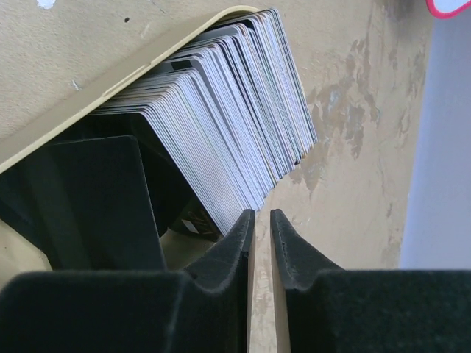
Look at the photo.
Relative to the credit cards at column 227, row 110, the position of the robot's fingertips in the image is lower.
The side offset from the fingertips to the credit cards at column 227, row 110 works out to 1.6 centimeters left.
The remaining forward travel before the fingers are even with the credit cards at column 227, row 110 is 3.8 centimeters.
